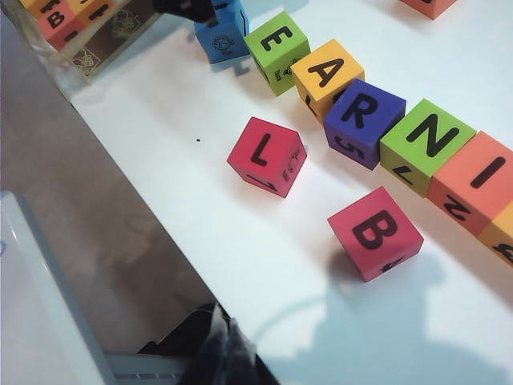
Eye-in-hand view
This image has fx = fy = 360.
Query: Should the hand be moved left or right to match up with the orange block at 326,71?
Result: right
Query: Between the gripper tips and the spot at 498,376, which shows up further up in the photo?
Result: the gripper tips
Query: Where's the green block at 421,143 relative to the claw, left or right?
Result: right
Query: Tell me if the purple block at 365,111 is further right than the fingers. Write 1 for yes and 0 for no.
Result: 1
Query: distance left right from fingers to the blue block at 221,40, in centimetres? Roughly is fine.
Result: 4 centimetres left
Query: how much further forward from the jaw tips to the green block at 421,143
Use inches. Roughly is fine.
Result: roughly 8 inches
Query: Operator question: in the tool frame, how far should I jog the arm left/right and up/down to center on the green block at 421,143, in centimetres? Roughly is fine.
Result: 13 centimetres right; 4 centimetres down
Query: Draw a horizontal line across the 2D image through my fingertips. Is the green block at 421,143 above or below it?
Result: above
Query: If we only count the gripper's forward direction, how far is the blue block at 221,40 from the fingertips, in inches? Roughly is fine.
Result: roughly 15 inches
